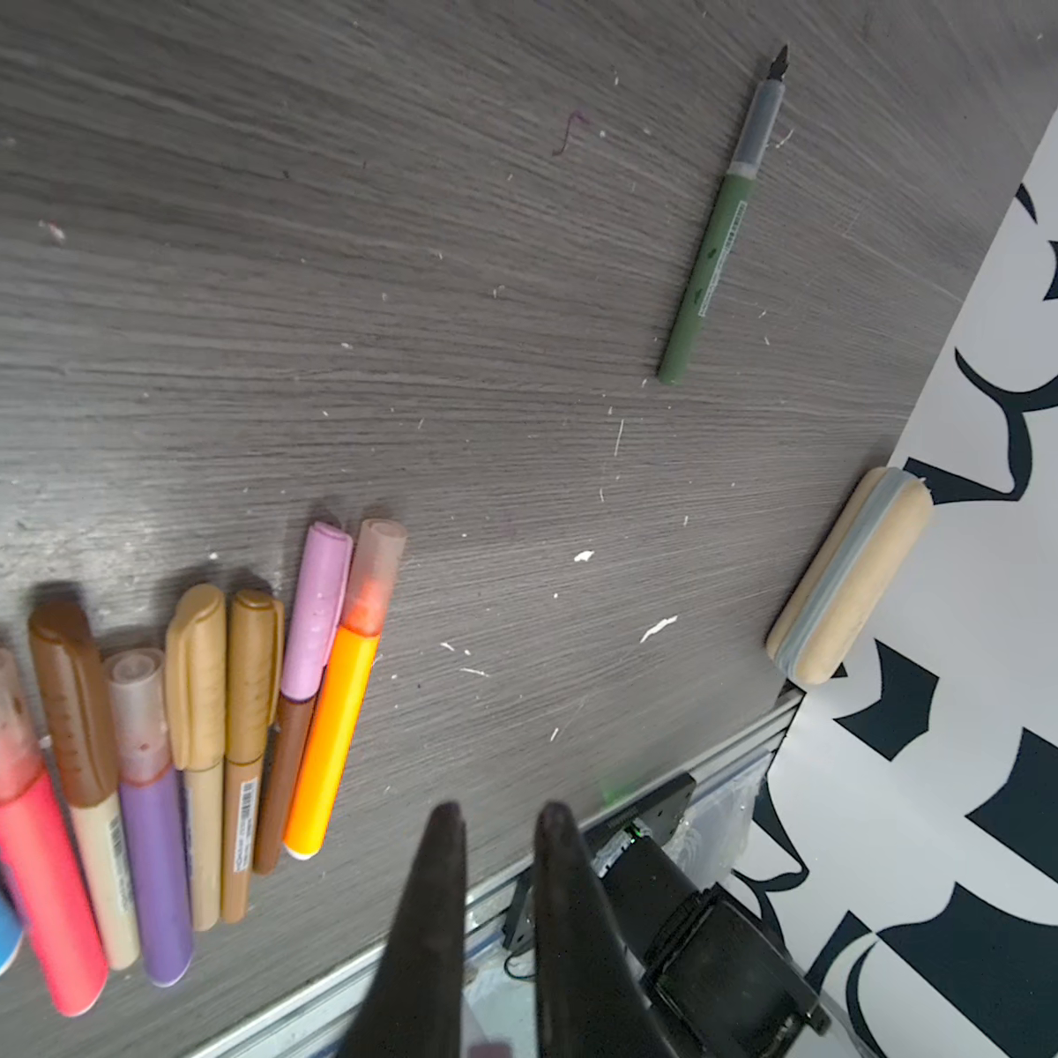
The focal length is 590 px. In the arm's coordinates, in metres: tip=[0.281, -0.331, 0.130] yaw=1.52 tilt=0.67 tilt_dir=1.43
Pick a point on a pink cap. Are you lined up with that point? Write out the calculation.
Pink cap: pixel (324, 575)
Where the gripper would land, going straight down: (241, 522)
Offset right in the image ~ 0.018 m
Offset up in the image ~ -0.019 m
Image right, in the arm's axes = (cos(yaw), sin(yaw)) = (cos(1.52), sin(1.52)) = (0.051, 0.999)
Image up, in the arm's axes = (-sin(yaw), cos(yaw)) = (-0.999, 0.051)
Move = offset right * image right + offset up * image up = 0.018 * (0.051, 0.999) + (-0.019) * (-0.999, 0.051) = (0.020, 0.017) m
Goal = tip + move = (0.281, -0.331) + (0.020, 0.017) = (0.301, -0.314) m
Length of the move = sqrt(0.020**2 + 0.017**2) = 0.026 m
Lined up (within 0.02 m)? 0.026 >= 0.02, so no
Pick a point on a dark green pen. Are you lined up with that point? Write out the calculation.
Dark green pen: pixel (764, 108)
Where the gripper would land, going straight down: (241, 522)
Offset right in the image ~ 0.212 m
Offset up in the image ~ 0.102 m
Image right, in the arm's axes = (cos(yaw), sin(yaw)) = (cos(1.52), sin(1.52)) = (0.051, 0.999)
Image up, in the arm's axes = (-sin(yaw), cos(yaw)) = (-0.999, 0.051)
Move = offset right * image right + offset up * image up = 0.212 * (0.051, 0.999) + 0.102 * (-0.999, 0.051) = (-0.091, 0.217) m
Goal = tip + move = (0.281, -0.331) + (-0.091, 0.217) = (0.190, -0.114) m
Length of the move = sqrt((-0.091)**2 + 0.217**2) = 0.235 m
Lined up (within 0.02 m)? 0.235 >= 0.02, so no
